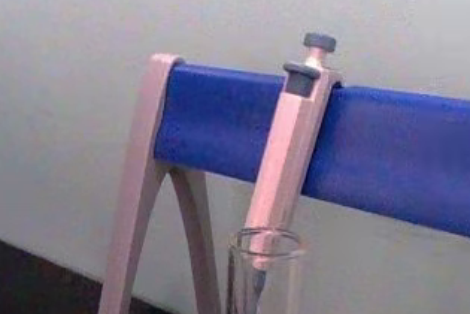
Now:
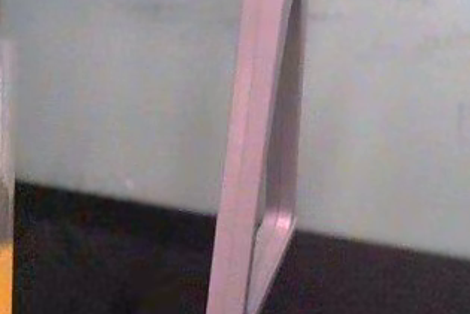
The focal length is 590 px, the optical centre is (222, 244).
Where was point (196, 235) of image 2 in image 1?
out of view
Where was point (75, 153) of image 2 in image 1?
out of view
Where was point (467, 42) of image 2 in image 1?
out of view
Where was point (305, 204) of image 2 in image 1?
out of view
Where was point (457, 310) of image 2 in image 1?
out of view
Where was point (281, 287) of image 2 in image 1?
out of view
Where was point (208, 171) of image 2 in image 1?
out of view
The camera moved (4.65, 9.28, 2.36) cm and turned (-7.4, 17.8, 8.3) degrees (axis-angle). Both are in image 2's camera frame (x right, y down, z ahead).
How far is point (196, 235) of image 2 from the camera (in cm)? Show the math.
In image 1: out of view, so can't triangulate
Depth by eye ≈ 46.7 cm
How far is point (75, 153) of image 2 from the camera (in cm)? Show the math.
In image 1: out of view, so can't triangulate
Depth by eye ≈ 51.8 cm
